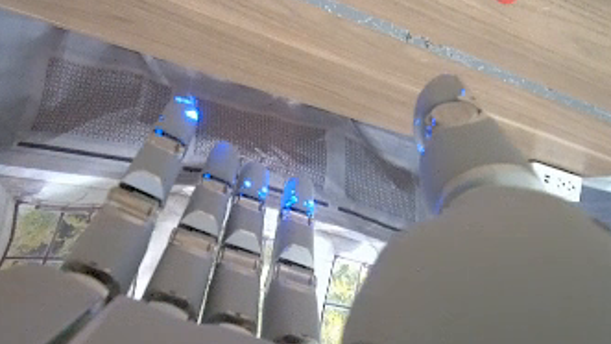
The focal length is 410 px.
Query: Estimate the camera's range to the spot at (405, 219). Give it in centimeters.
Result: about 73.3 centimeters
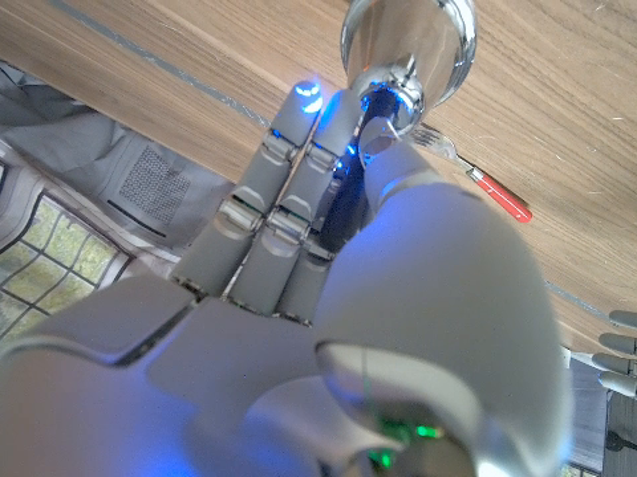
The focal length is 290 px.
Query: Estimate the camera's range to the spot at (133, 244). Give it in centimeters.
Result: about 55.9 centimeters
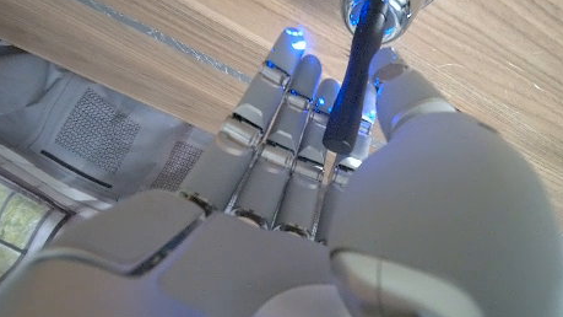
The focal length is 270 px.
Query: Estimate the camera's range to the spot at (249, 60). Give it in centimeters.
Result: about 31.7 centimeters
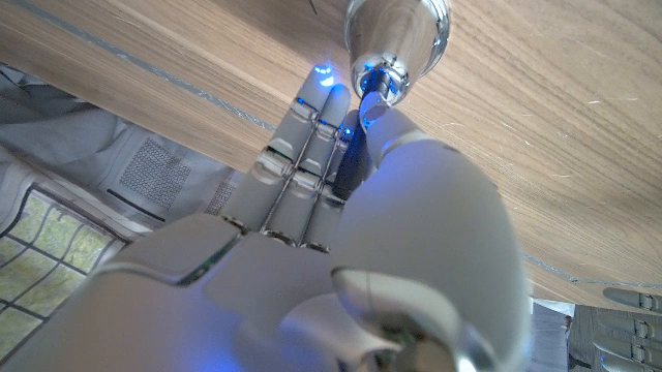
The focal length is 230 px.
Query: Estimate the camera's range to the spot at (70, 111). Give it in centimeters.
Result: about 47.9 centimeters
